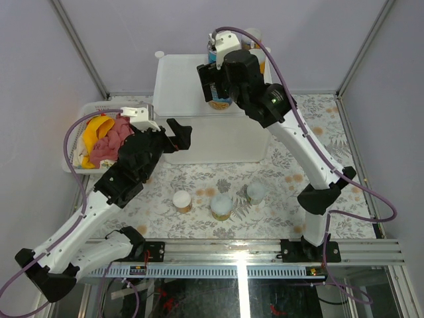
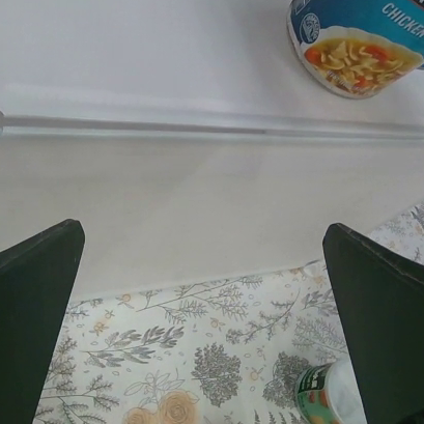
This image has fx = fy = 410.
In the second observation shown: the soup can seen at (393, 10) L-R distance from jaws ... right by 9.4 cm
